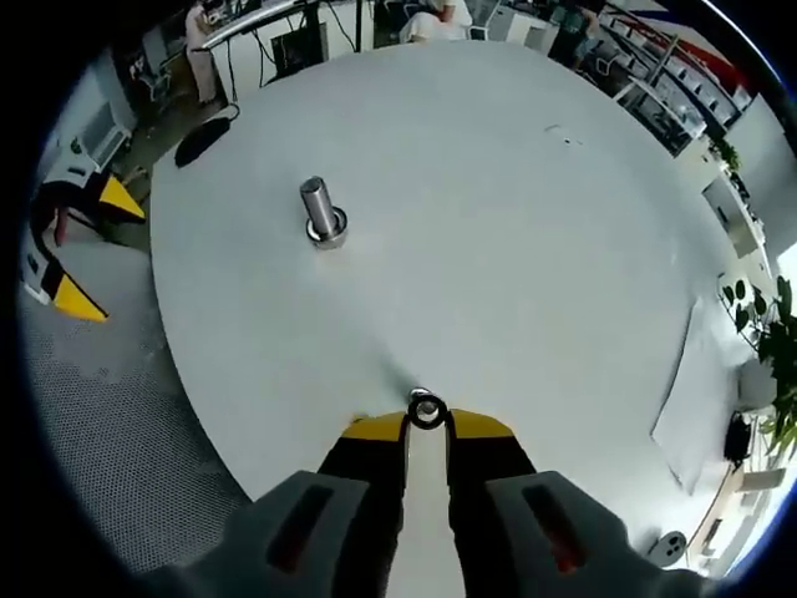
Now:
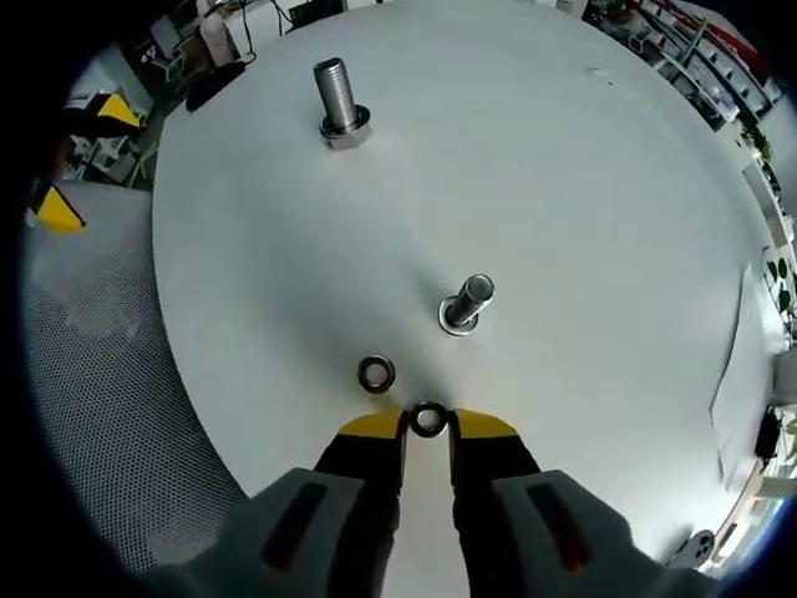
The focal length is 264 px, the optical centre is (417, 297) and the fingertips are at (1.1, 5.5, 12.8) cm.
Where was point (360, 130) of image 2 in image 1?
[340, 236]
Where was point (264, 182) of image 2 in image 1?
[260, 273]
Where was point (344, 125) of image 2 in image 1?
[326, 231]
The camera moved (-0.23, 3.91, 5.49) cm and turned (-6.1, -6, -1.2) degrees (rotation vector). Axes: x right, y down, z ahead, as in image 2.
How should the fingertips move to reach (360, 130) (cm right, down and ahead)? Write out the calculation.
Same point in image 1: (340, 236)
Lens distortion: too large to triangulate
Depth ≈ 15.0 cm
Right of the camera ≈ -3.8 cm
Down from the camera ≈ -11.4 cm
Offset = (right, down, depth) − fingertips = (-3.8, -11.4, 15.0) − (1.1, 5.5, 12.8) = (-4.9, -16.9, 2.2) cm
Between the fingers? no
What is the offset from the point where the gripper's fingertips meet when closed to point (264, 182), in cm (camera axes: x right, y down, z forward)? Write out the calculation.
Same point in image 1: (260, 273)
Lens distortion: too large to triangulate
Depth ≈ 15.8 cm
Right of the camera ≈ -11.3 cm
Down from the camera ≈ -8.5 cm
Offset = (right, down, depth) − fingertips = (-11.3, -8.5, 15.8) − (1.1, 5.5, 12.8) = (-12.4, -14.0, 3.0) cm
Between the fingers? no
